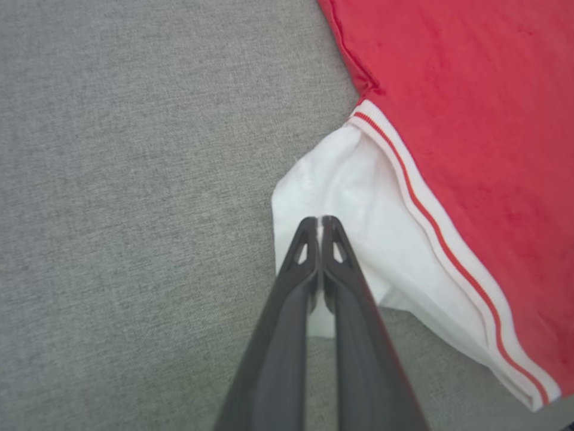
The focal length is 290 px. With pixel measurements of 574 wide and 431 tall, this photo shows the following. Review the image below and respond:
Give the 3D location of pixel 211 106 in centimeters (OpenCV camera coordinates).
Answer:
(-3.7, -5.4, 14.5)

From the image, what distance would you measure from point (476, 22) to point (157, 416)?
27.0 centimetres

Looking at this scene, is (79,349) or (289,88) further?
(289,88)

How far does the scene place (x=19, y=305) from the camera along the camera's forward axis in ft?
0.389

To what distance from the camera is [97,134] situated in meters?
0.136

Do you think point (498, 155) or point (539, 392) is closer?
point (539, 392)

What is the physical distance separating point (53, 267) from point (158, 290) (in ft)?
0.139

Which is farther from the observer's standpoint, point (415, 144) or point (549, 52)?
point (549, 52)

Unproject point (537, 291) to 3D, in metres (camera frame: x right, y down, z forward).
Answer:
(0.132, 0.040, 0.142)

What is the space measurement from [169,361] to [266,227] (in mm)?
67

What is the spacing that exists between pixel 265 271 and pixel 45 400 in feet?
0.314

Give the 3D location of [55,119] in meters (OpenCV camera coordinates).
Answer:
(-0.105, -0.044, 0.135)

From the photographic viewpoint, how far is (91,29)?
0.148 m

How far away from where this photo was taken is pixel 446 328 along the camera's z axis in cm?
13.4

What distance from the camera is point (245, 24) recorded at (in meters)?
0.159

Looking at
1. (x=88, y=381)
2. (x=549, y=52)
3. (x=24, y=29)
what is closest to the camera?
(x=88, y=381)

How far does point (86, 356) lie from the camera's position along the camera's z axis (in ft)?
0.388

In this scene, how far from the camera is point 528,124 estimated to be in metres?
0.162

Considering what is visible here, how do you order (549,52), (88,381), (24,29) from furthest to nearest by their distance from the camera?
(549,52) > (24,29) > (88,381)

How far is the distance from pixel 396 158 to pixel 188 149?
10.1cm

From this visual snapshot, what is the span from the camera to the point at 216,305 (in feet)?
0.419

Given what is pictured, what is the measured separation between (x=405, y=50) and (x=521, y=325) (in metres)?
0.161

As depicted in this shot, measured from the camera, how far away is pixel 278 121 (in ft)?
0.483
